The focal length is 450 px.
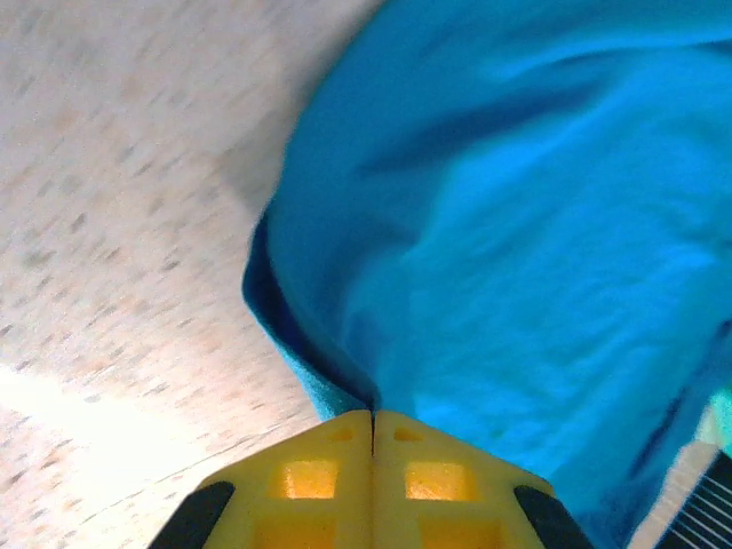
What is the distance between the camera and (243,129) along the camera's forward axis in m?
0.142

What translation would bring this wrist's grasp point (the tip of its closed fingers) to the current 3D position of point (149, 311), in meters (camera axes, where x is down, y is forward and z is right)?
(-0.022, 0.052, -0.072)

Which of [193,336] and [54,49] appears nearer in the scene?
[54,49]

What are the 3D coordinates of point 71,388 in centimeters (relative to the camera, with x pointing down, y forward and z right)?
(3.6, 13.9, -9.3)

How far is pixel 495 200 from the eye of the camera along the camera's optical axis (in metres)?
0.210

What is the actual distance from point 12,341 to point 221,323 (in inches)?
2.36

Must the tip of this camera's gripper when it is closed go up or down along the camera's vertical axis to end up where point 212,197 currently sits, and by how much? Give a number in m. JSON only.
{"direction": "up", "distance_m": 0.059}

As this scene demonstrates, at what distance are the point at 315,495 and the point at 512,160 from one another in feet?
0.579

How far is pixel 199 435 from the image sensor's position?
0.171 m

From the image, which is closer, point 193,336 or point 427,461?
point 427,461

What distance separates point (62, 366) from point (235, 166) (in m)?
0.082

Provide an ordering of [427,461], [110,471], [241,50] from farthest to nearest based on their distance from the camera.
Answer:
1. [110,471]
2. [241,50]
3. [427,461]

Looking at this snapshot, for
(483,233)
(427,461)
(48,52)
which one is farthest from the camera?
(483,233)

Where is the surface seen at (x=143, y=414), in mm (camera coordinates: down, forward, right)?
(50, 156, -78)

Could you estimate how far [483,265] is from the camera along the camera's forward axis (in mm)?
222

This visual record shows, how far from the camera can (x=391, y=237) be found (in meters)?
0.186

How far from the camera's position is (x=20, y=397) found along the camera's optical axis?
13.2cm

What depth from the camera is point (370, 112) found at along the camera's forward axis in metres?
0.166

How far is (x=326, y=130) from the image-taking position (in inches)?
6.26

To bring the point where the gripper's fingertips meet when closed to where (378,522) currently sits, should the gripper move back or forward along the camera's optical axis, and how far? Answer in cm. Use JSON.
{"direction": "back", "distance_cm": 3.7}

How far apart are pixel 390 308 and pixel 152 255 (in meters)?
0.101

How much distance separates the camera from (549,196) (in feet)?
0.753

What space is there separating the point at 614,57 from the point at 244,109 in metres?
0.185

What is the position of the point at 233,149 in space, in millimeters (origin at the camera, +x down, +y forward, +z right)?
(-40, 142, -42)

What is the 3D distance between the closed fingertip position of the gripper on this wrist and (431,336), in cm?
13.3

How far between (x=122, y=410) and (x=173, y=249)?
0.194ft

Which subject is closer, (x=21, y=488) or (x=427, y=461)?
(x=427, y=461)
